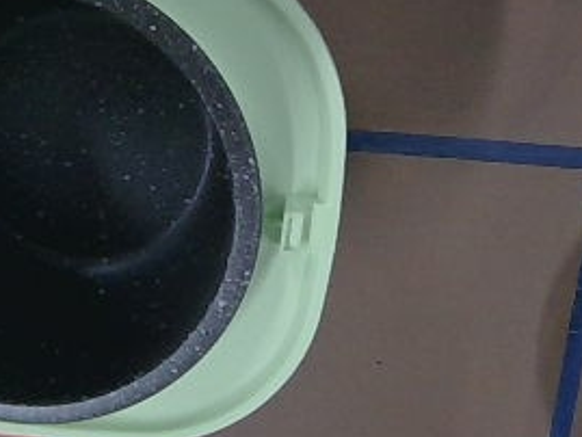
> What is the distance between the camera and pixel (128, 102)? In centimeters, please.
41.2 centimeters
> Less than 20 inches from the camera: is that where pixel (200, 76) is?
Yes
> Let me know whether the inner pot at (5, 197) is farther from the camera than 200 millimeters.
Yes
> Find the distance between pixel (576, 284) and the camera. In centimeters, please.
47.8 centimeters
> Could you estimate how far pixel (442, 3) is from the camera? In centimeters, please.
43.9 centimeters
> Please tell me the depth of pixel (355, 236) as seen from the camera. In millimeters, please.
471 millimeters
